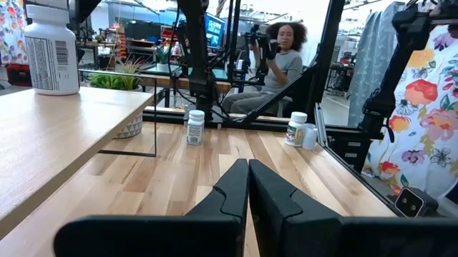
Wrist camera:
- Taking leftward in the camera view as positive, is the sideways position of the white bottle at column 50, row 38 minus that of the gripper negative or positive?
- Positive.
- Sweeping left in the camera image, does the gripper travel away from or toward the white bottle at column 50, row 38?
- Toward.
